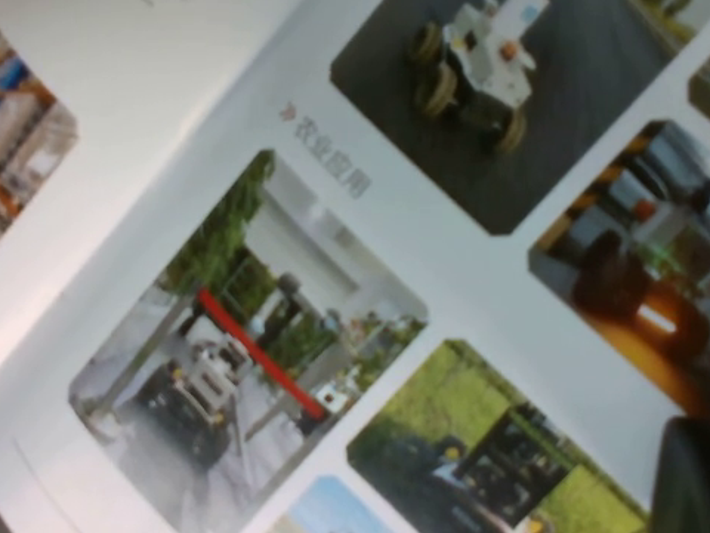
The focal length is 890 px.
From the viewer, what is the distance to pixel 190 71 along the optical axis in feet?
0.527

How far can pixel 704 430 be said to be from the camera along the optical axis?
0.367 ft

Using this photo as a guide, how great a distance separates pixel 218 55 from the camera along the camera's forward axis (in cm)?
15.8

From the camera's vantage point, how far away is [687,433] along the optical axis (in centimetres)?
11.1

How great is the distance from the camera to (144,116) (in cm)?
16.4
